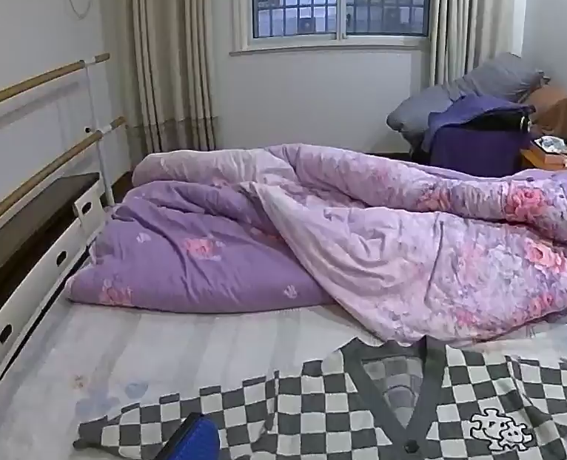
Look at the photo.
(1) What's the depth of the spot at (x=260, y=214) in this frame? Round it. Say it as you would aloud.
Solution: One hundred thirty-two centimetres
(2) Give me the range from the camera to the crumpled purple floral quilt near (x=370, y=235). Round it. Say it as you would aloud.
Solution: One hundred fourteen centimetres
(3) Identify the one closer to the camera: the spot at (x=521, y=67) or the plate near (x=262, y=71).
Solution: Not visible
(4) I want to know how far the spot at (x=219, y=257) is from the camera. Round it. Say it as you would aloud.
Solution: One hundred twenty-two centimetres
